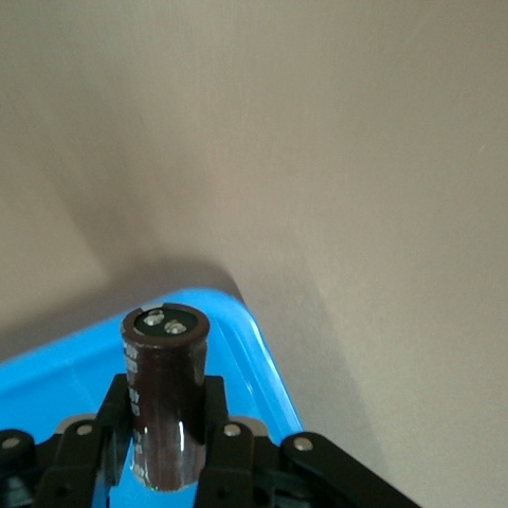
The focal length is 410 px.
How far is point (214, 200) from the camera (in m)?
0.245
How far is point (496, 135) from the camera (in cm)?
23.1
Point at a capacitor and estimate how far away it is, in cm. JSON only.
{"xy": [165, 395], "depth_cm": 12.8}
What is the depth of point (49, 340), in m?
0.271
